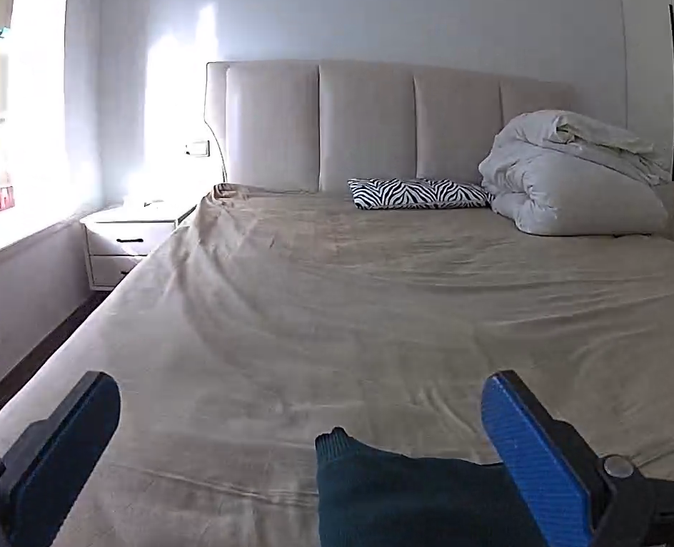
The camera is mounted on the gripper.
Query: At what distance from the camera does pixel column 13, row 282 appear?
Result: about 1.20 m
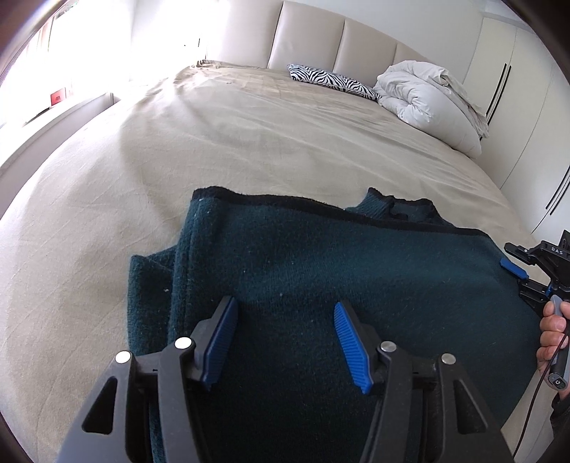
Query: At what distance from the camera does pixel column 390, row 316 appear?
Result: about 0.12 m
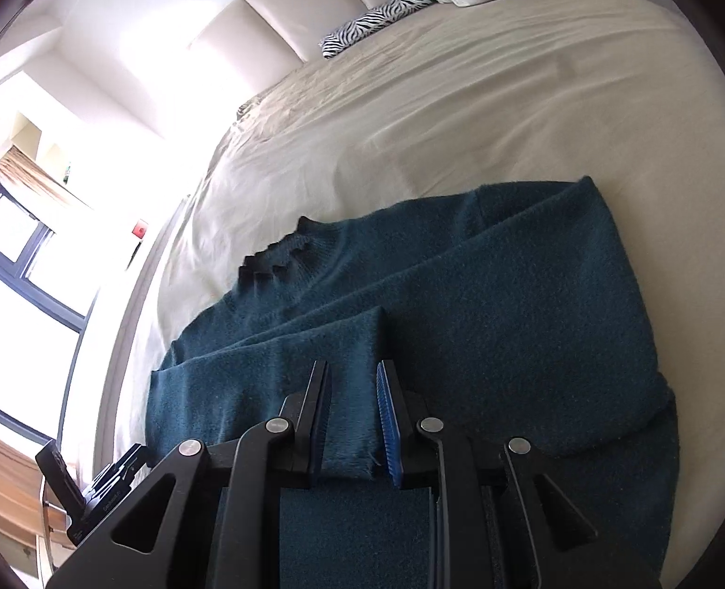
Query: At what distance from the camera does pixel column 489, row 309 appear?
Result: about 0.15 m
